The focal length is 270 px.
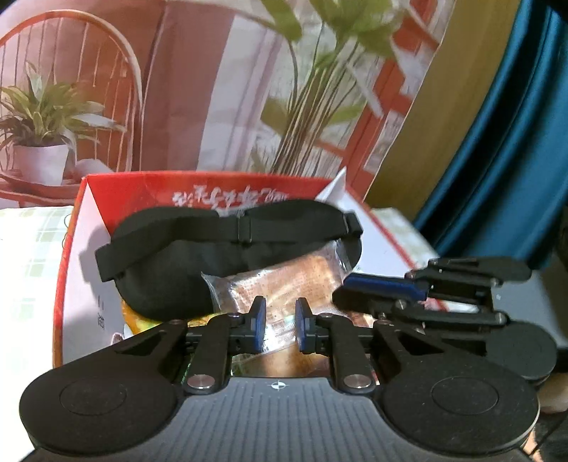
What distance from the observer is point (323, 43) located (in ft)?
1.164

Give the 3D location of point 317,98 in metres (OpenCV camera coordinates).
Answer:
(0.068, -0.248, 0.421)

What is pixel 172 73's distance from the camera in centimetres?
33.3

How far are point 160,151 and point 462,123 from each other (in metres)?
0.740

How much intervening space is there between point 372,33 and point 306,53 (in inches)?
5.48

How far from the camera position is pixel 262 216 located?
218 mm

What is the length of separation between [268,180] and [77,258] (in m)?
0.198

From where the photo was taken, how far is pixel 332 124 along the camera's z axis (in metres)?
0.463

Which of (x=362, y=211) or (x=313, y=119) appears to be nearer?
(x=362, y=211)

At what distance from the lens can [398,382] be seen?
55 mm

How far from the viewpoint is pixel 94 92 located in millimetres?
305

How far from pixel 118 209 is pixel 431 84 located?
637mm

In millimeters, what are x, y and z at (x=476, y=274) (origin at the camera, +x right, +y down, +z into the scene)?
(142, 26, 152)

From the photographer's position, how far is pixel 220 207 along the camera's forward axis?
271 mm

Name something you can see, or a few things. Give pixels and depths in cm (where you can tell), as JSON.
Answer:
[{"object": "red box", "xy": [85, 199], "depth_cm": 18.5}, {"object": "printed backdrop", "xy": [213, 89], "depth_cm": 37.2}, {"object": "clear-wrapped orange bread packet", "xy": [284, 281]}, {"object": "black eye mask", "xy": [199, 256], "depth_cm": 16.7}]

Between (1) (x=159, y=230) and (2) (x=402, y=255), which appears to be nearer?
(1) (x=159, y=230)

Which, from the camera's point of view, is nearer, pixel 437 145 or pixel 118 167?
pixel 118 167

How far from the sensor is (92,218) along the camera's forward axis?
0.197 meters
